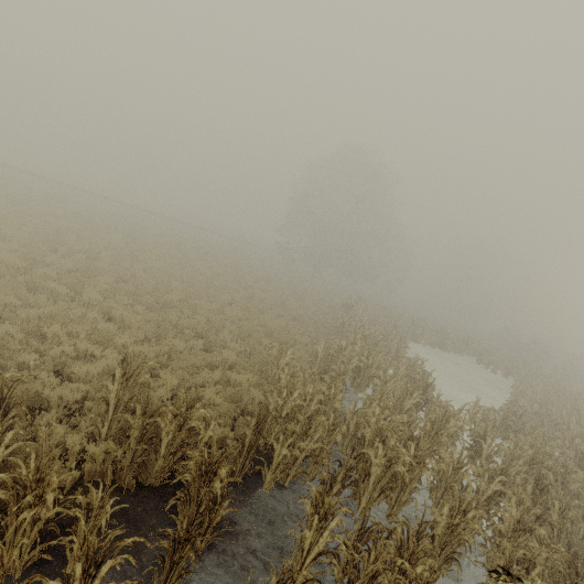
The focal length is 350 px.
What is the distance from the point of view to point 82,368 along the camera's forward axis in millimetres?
8026

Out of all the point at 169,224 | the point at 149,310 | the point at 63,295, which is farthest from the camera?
the point at 169,224

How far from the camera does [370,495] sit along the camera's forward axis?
24.2 feet

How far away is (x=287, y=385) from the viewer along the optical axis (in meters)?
8.59

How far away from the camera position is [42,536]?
5.01 meters

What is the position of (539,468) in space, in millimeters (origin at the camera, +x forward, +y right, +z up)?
(9008, 6469, -4602)

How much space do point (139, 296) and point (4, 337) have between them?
7264 mm

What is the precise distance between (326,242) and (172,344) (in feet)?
108

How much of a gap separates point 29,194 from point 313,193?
26755 mm

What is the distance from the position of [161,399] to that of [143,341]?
3.84 m

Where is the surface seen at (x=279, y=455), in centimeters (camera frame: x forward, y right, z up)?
(704, -23, -320)

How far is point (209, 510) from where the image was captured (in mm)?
5689

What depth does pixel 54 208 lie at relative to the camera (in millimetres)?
25299

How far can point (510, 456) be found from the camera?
10.8 m

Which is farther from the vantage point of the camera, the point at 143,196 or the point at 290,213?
the point at 143,196

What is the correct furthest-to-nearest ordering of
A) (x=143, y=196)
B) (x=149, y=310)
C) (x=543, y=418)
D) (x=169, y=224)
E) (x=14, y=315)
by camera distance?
(x=143, y=196) > (x=169, y=224) > (x=543, y=418) > (x=149, y=310) > (x=14, y=315)

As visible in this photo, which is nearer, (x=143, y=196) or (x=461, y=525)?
(x=461, y=525)

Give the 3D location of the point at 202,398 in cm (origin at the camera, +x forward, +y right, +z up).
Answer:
(921, -226, -270)

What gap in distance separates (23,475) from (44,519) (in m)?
0.62

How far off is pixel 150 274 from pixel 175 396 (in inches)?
413
